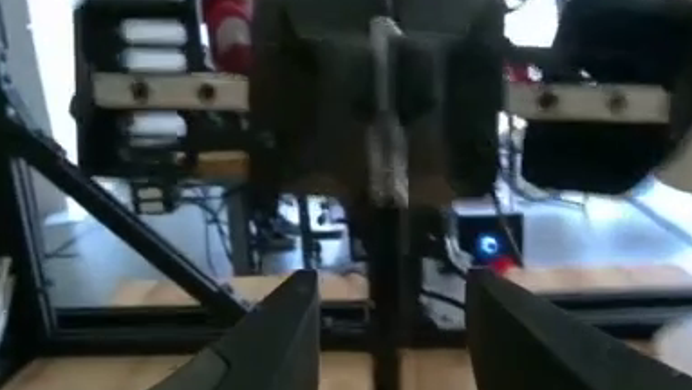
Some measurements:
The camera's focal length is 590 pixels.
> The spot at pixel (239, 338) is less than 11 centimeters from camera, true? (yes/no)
yes
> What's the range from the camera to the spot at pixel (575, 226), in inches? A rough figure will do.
~130 inches
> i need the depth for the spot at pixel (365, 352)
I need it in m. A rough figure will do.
~0.54 meters
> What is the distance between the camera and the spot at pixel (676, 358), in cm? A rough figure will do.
~43 centimeters
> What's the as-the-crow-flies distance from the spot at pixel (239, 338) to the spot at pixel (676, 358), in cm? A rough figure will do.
~45 centimeters
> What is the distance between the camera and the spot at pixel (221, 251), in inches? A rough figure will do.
~69 inches
